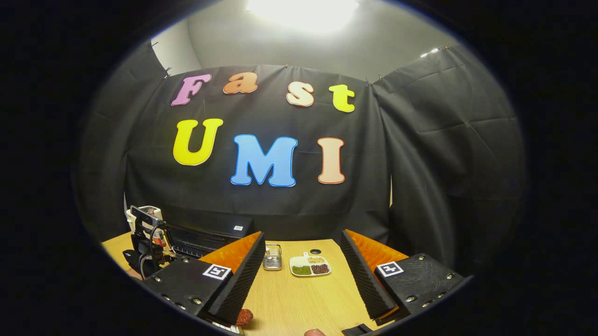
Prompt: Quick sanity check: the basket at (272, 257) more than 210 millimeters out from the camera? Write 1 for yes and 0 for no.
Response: 1

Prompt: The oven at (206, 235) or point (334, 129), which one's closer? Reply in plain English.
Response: Going with the oven at (206, 235).

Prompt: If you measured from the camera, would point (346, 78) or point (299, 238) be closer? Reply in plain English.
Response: Point (299, 238) sits closer.

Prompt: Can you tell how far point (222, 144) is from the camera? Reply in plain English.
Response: Maybe 723 millimeters.

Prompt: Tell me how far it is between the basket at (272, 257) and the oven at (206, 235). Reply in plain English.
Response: I'd say 261 millimeters.

